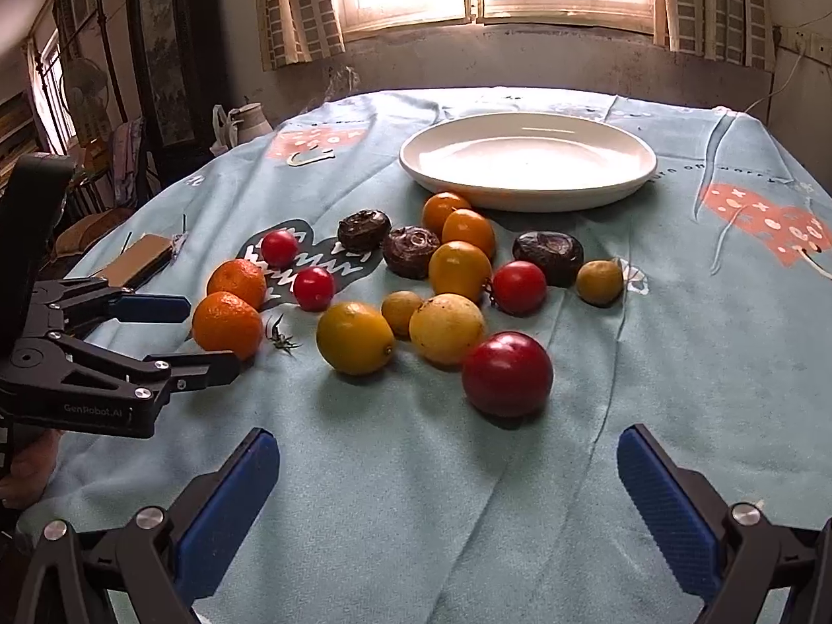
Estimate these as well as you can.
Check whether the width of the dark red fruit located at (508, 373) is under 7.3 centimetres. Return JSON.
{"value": true}

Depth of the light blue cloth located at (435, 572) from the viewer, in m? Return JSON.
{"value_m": 0.126}

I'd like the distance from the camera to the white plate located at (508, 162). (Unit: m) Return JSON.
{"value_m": 0.408}

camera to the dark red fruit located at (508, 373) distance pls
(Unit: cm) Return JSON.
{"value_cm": 16.7}

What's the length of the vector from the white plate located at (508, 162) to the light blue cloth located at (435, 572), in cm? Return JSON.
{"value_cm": 38.7}

